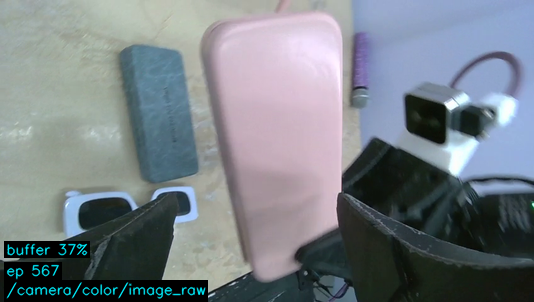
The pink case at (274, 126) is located 4 cm from the end effector's fingertips.
